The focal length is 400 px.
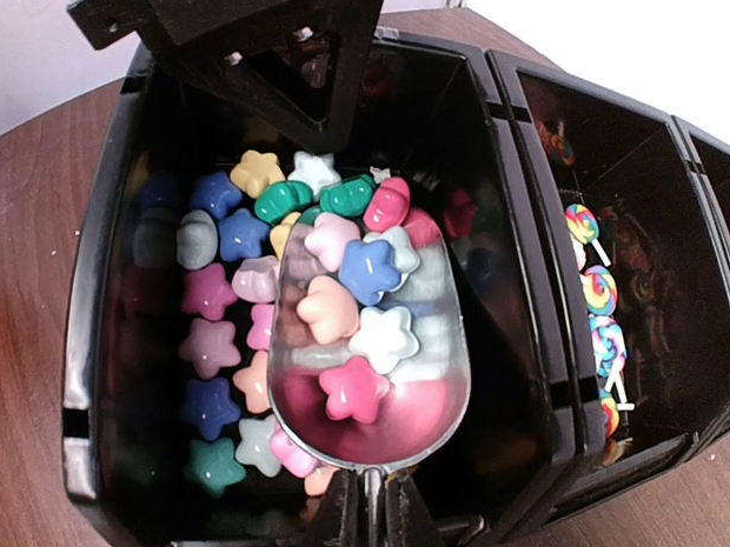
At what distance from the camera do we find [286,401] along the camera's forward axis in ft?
0.349

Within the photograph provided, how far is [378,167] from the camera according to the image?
0.604ft

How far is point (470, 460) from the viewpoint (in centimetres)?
12.2

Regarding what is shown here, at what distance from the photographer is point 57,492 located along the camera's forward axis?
14.4cm

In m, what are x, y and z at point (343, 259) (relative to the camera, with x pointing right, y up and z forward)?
(-0.008, 0.005, 0.141)

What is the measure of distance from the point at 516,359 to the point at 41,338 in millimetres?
253

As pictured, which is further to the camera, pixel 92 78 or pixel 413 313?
pixel 92 78

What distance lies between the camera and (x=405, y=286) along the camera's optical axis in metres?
0.142

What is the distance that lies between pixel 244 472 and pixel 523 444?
3.66 inches

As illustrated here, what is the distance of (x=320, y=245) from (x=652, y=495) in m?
0.251

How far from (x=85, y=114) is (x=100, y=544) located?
352 mm

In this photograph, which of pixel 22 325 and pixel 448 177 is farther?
pixel 22 325

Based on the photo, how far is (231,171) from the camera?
168mm

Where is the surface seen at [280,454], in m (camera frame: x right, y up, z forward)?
(-0.029, -0.063, 0.127)

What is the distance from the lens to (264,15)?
8.3 cm

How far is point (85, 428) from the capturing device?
0.062 metres

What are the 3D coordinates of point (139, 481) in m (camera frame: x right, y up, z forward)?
(-0.056, -0.052, 0.079)

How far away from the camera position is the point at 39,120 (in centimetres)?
28.7

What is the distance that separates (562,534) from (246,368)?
0.187 meters

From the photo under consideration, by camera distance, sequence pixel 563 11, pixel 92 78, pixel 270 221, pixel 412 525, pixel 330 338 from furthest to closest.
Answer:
pixel 563 11, pixel 92 78, pixel 270 221, pixel 330 338, pixel 412 525

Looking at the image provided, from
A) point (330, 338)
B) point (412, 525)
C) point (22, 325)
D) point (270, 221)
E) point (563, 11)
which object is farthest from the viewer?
point (563, 11)

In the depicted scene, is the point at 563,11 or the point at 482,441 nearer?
the point at 482,441

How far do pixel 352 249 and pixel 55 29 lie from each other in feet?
1.385
